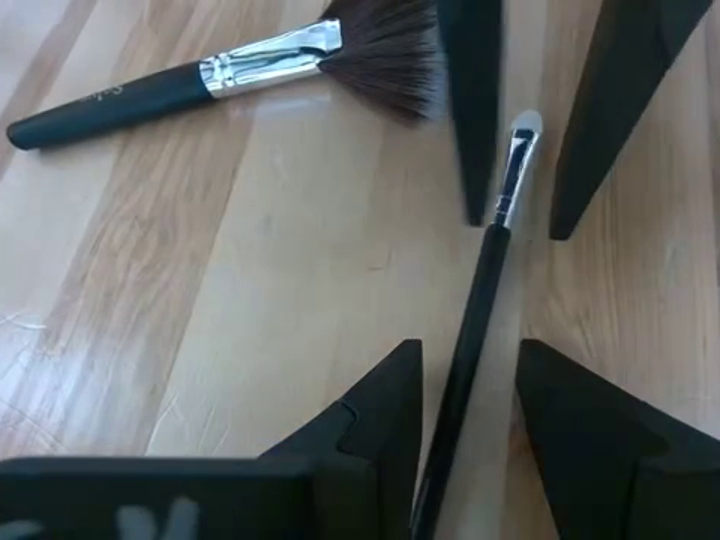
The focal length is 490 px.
Aligning the claw with the fan brush at x=230, y=75 in the tool frame takes 6.2 cm to the left and 5.9 cm up.
The slim makeup brush at x=473, y=324 sits 1.5 cm from the gripper's fingertips.
